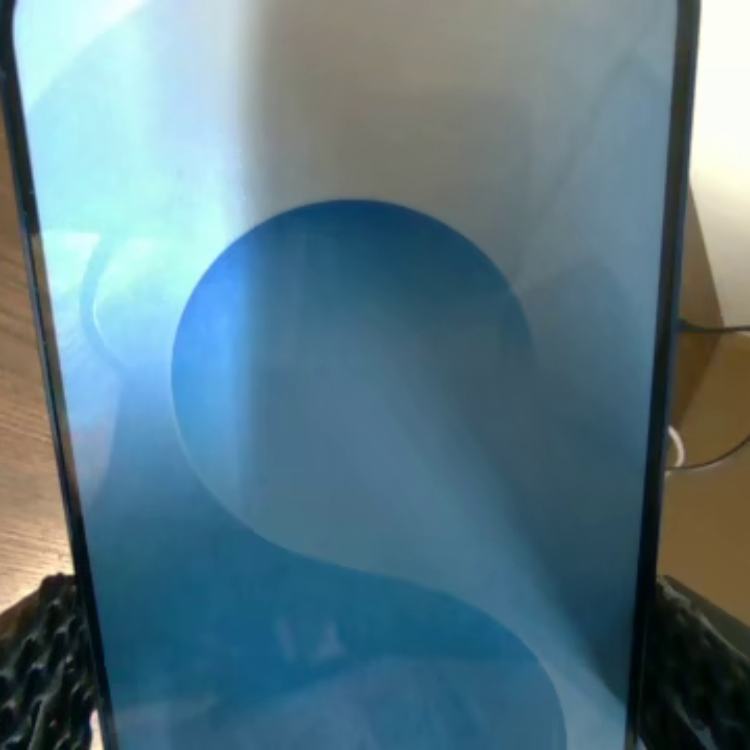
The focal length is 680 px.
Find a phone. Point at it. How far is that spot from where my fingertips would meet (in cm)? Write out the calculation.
Where the fingertips would meet: pixel (365, 615), depth ≈ 9.5 cm
Phone: pixel (351, 188), depth ≈ 7.8 cm
Forward = object depth - fingertip depth = 7.8 - 9.5 = -1.7 cm
Right of the fingertips ≈ -0.2 cm
Down from the fingertips ≈ -5.5 cm
Straight-line distance = √(forward² + right² + down²) = √((-1.7)² + (-0.2)² + (-5.5)²) = 5.8 cm
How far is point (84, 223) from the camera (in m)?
0.079
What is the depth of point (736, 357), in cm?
92.4
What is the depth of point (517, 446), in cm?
8.4
